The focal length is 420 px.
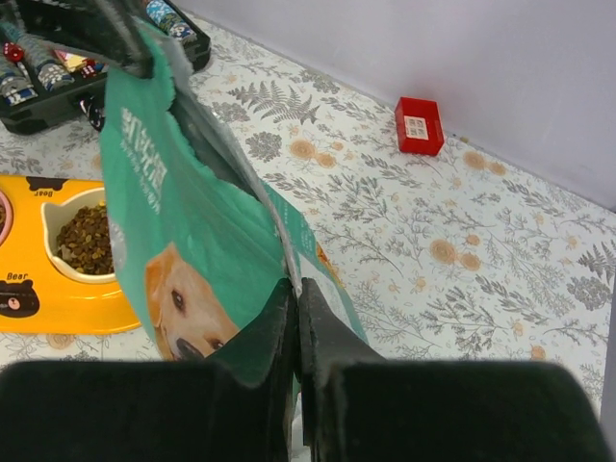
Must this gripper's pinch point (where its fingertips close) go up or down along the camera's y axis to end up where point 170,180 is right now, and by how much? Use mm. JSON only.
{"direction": "up", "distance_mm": 44}

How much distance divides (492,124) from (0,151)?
756mm

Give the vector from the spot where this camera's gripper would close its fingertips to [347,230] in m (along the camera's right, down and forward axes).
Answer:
(0.060, -0.021, 0.442)

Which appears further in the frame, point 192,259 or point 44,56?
point 44,56

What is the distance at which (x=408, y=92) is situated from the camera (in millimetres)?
733

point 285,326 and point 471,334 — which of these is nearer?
point 285,326

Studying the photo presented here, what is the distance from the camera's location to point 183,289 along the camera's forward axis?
0.21 meters

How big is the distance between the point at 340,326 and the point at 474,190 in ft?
2.08

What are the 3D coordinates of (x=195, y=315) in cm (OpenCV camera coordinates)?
(-5.5, 4.1, 20.3)

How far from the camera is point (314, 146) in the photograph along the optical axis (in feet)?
2.18

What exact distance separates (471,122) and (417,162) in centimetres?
13.2

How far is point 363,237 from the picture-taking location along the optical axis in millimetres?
590

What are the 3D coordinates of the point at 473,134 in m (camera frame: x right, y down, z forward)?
(0.288, -0.169, 0.731)

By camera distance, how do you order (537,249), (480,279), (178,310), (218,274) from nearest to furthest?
(218,274), (178,310), (480,279), (537,249)

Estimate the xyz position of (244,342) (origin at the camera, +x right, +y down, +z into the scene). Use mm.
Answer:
(-13, 24, 88)

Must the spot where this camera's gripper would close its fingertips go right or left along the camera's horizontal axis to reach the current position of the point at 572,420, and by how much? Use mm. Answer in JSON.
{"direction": "right", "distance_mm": 23}

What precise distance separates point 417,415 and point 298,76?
778 mm

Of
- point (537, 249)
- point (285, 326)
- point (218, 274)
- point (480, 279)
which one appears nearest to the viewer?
point (285, 326)

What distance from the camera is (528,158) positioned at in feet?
2.34

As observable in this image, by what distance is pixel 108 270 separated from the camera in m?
0.47

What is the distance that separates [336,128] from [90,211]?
1.297 ft

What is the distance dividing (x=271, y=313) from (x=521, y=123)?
70.1 cm

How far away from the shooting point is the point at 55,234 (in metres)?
0.48

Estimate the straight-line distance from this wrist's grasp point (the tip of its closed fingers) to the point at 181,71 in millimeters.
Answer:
120

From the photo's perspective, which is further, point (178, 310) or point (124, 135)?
point (124, 135)

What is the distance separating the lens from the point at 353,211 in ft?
2.00

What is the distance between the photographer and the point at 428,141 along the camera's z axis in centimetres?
67.0
